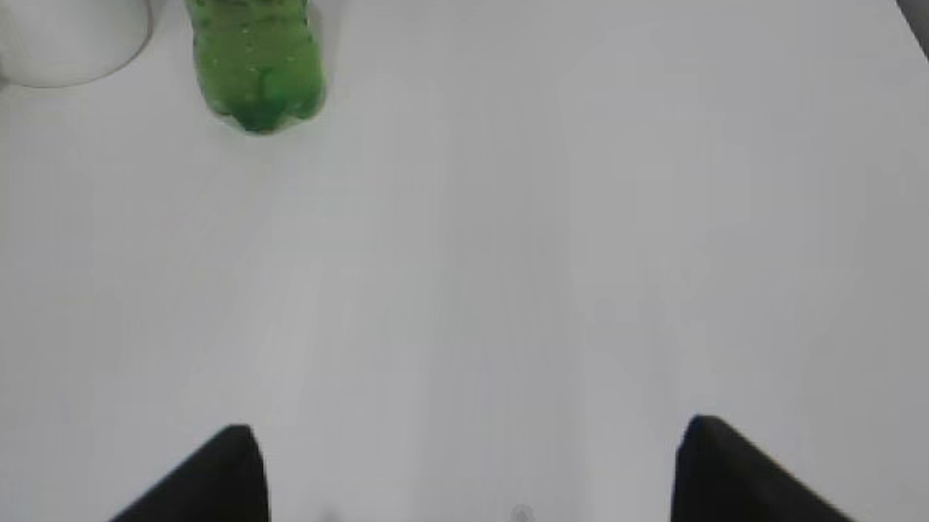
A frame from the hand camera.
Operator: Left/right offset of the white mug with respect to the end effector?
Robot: 0.16 meters left, more or less.
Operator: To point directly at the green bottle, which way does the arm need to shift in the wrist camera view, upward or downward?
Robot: Should be up.
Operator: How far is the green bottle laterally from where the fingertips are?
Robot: 0.08 meters left, roughly.
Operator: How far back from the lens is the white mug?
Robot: The camera is 0.33 meters from the white mug.
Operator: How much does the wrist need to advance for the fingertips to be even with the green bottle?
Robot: 0.22 meters.
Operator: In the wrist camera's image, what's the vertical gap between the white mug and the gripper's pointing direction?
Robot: 0.05 meters up.
